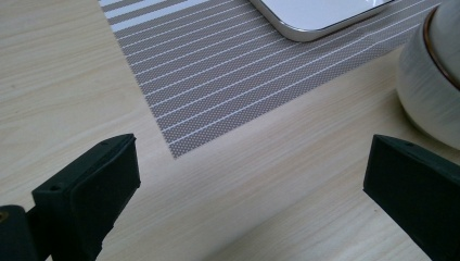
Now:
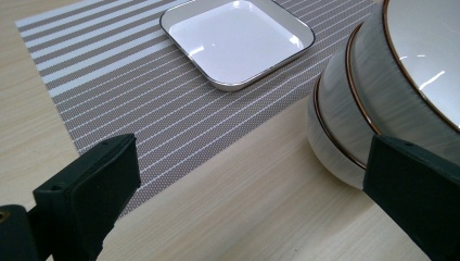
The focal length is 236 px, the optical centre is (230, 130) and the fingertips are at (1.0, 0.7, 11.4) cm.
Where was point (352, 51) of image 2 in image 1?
out of view
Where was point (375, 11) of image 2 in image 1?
out of view
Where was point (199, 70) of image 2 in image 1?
[266, 17]
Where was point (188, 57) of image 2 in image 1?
[255, 4]
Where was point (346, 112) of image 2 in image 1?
out of view
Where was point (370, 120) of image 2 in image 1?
out of view
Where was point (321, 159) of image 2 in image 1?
[415, 114]
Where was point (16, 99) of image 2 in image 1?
[80, 31]
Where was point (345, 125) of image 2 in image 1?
out of view
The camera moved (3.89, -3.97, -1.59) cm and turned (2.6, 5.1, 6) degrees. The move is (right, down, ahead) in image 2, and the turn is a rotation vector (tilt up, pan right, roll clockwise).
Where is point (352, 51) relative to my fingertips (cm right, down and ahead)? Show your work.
Same point in image 1: out of view, so can't triangulate
Estimated depth: about 14.2 cm
Right of the camera = (x - centre x) * depth / focal length = (352 - 230) * 14.2 / 236 = 7.3 cm
Down from the camera = (y - centre y) * depth / focal length = (51 - 130) * 14.2 / 236 = -4.8 cm
Offset = (right, down, depth) - fingertips = (7.3, -4.8, 14.2) - (1.0, 0.7, 11.4) = (6.3, -5.5, 2.8) cm
Between the fingers? no
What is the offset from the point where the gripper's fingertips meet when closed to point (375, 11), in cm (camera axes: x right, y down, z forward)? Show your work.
Same point in image 1: out of view, so can't triangulate
Estimated depth: about 13.3 cm
Right of the camera: about 8.3 cm
Down from the camera: about -6.8 cm
Offset = (right, down, depth) - fingertips = (8.3, -6.8, 13.3) - (1.0, 0.7, 11.4) = (7.3, -7.5, 1.9) cm
Between the fingers? no
